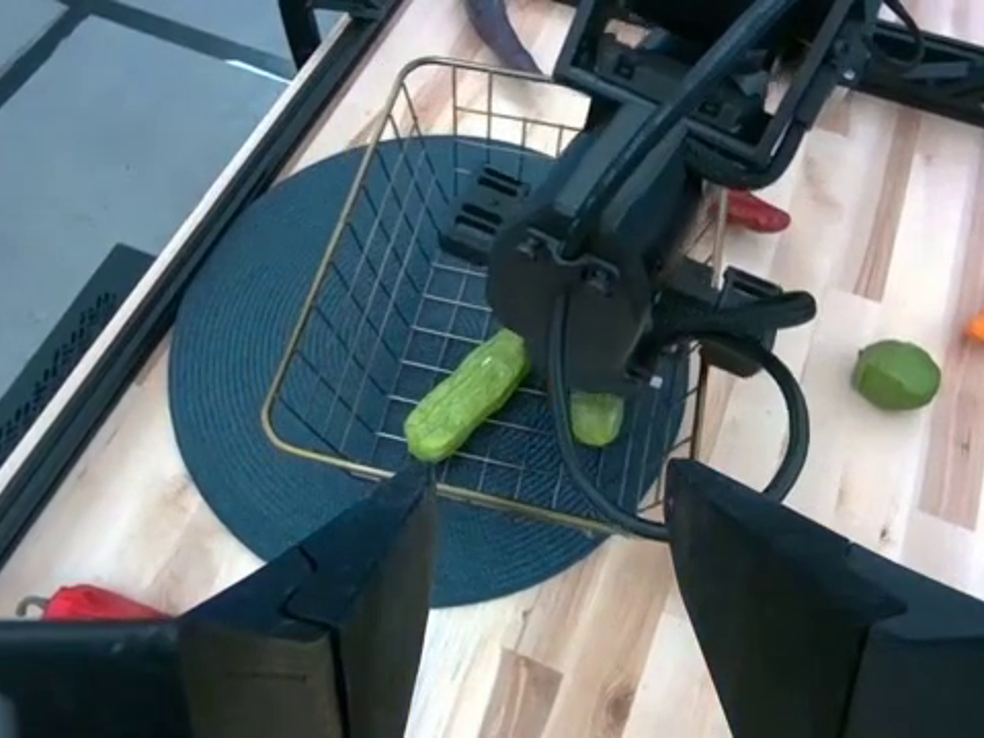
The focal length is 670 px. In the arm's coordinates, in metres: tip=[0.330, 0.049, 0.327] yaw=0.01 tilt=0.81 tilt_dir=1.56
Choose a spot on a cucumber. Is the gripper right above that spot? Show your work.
Cucumber: at (474, 390)
Going straight down, the gripper lands at: (494, 648)
Offset right in the picture ≈ -0.013 m
Offset up in the picture ≈ 0.155 m
Picture right, in the arm's axes = (cos(yaw), sin(yaw)) = (cos(0.01), sin(0.01)) = (1.000, 0.010)
Picture up, in the arm's axes = (-sin(yaw), cos(yaw)) = (-0.010, 1.000)
Move = offset right × picture right + offset up × picture up = -0.013 × (1.000, 0.010) + 0.155 × (-0.010, 1.000) = (-0.015, 0.155) m
Goal = tip + move = (0.330, 0.049) + (-0.015, 0.155) = (0.315, 0.204) m
Distance to move = √((-0.015)² + 0.155²) = 0.156 m
Lined up (within 0.02 m)? 0.156 ≥ 0.02, so no
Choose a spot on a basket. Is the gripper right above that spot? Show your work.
Basket: at (396, 318)
Going straight down, the gripper lands at: (494, 648)
Offset right in the picture ≈ -0.073 m
Offset up in the picture ≈ 0.231 m
Picture right, in the arm's axes = (cos(yaw), sin(yaw)) = (cos(0.01), sin(0.01)) = (1.000, 0.010)
Picture up, in the arm's axes = (-sin(yaw), cos(yaw)) = (-0.010, 1.000)
Move = offset right × picture right + offset up × picture up = -0.073 × (1.000, 0.010) + 0.231 × (-0.010, 1.000) = (-0.075, 0.230) m
Goal = tip + move = (0.330, 0.049) + (-0.075, 0.230) = (0.255, 0.279) m
Distance to move = √((-0.075)² + 0.230²) = 0.242 m
Lined up (within 0.02 m)? 0.242 ≥ 0.02, so no
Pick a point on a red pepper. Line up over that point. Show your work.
Red pepper: at (78, 603)
Going straight down, the gripper lands at: (494, 648)
Offset right in the picture ≈ -0.247 m
Offset up in the picture ≈ 0.020 m
Picture right, in the arm's axes = (cos(yaw), sin(yaw)) = (cos(0.01), sin(0.01)) = (1.000, 0.010)
Picture up, in the arm's axes = (-sin(yaw), cos(yaw)) = (-0.010, 1.000)
Move = offset right × picture right + offset up × picture up = -0.247 × (1.000, 0.010) + 0.020 × (-0.010, 1.000) = (-0.247, 0.018) m
Goal = tip + move = (0.330, 0.049) + (-0.247, 0.018) = (0.083, 0.067) m
Distance to move = √((-0.247)² + 0.018²) = 0.248 m
Lined up already (within 0.02 m)? 0.248 ≥ 0.02, so no
